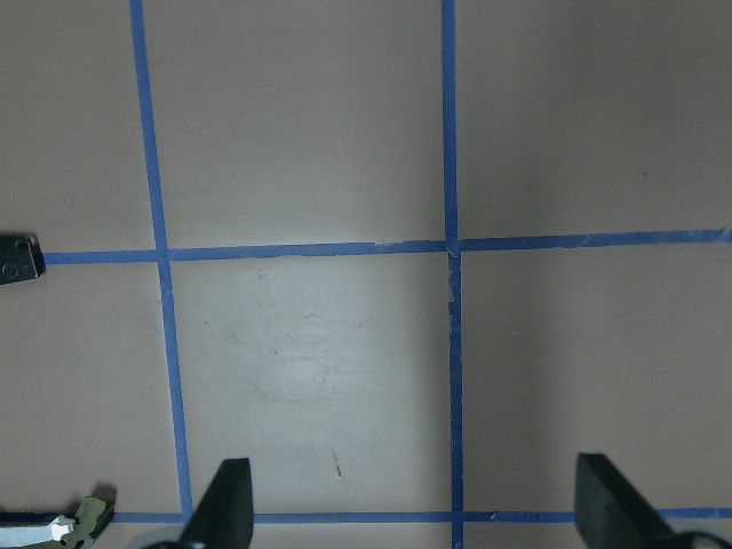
### depth of point <201, 105>
Tell me briefly.
16.5 inches.

### Please report the distance between the lens and point <36, 464>. Tell me briefly.
Roughly 18.9 inches from the viewpoint.

### How far are point <36, 464> and point <65, 152> from each other? Tell me briefly.
Around 11.1 inches, point to point.

### Need depth of point <532, 212> from the camera. Tell me briefly.
16.6 inches.

### Please compute the straight-line distance between point <644, 229> and point <304, 406>. Answer in a sentence.
I'd say 12.3 inches.

### What depth would a depth sensor at the camera report for point <65, 152>? Tell me briefly.
Estimated at 17.0 inches.

### distance from camera to point <304, 406>? Tell me briefly.
About 18.0 inches.

